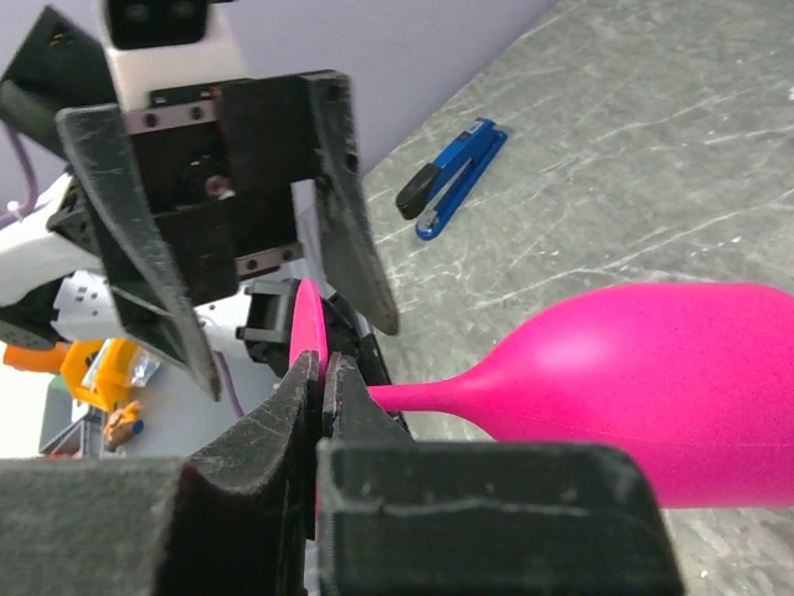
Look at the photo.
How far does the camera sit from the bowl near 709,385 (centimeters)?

15.6 cm

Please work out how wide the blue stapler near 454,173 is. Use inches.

2.2 in

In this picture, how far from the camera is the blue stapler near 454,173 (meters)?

0.605 m

